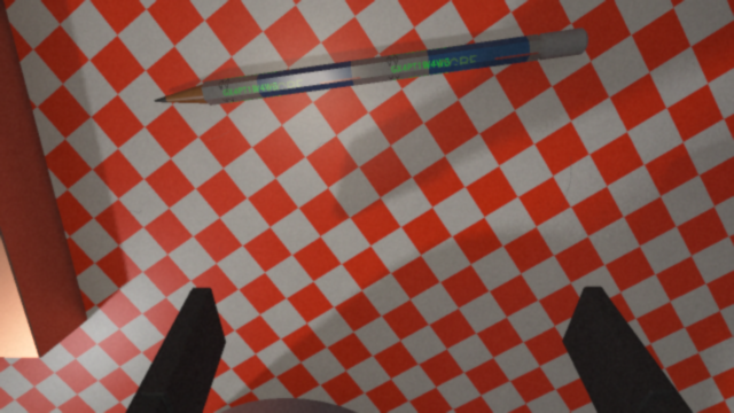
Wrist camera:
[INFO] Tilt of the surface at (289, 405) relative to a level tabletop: 82 deg
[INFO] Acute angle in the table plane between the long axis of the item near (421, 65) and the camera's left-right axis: 8 deg
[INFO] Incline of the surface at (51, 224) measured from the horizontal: 90 deg
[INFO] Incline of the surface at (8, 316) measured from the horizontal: 0 deg
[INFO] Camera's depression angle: 72 deg
